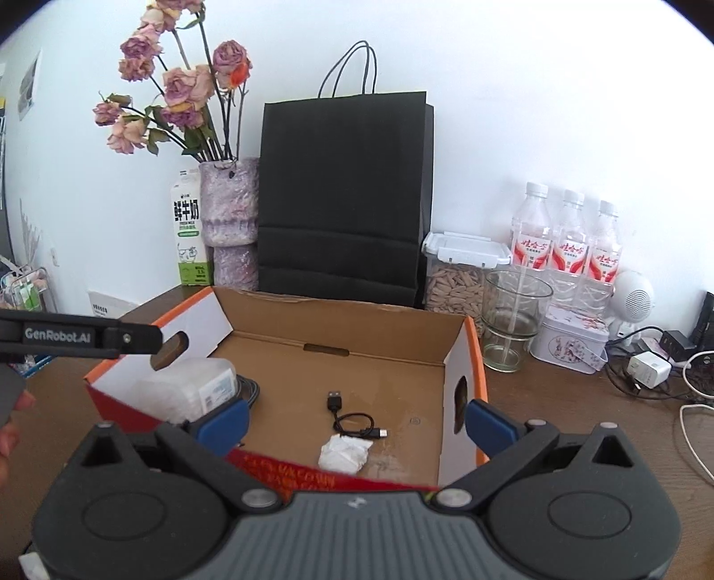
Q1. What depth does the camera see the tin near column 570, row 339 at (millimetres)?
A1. About 376 mm.

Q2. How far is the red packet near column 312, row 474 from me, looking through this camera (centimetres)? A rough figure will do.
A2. About 18 cm.

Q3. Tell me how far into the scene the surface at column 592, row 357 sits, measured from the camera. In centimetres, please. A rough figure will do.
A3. About 36 cm.

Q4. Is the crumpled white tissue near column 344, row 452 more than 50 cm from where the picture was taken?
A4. No.

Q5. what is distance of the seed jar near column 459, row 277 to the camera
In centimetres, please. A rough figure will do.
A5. About 43 cm.

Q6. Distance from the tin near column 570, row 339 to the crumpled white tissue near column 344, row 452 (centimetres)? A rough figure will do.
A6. About 33 cm.

